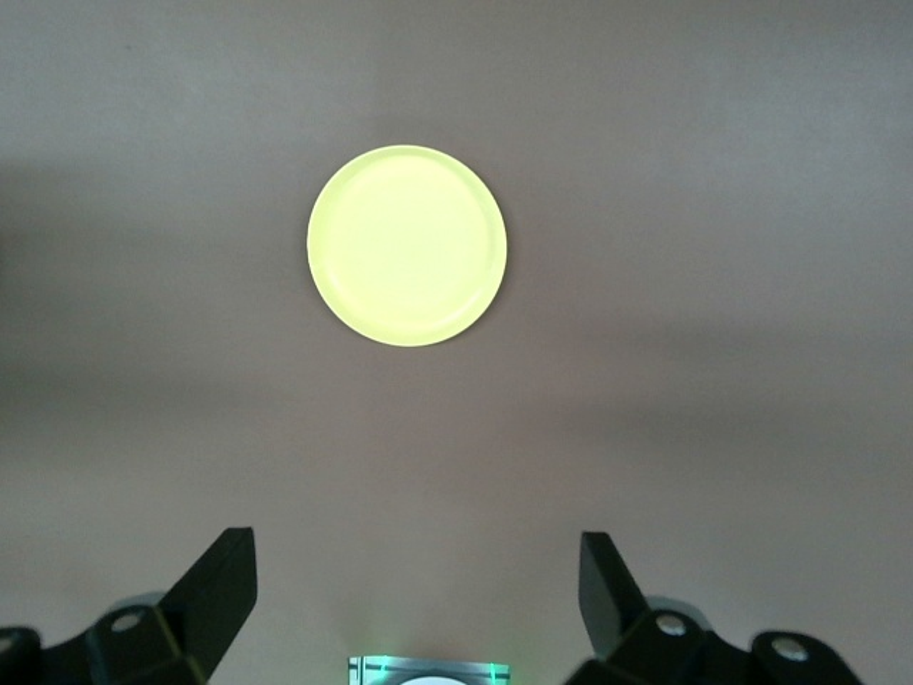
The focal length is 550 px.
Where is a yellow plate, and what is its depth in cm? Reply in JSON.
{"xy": [407, 239], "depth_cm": 51.7}
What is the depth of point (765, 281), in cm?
52.1
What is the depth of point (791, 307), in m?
0.53
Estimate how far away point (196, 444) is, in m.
0.57
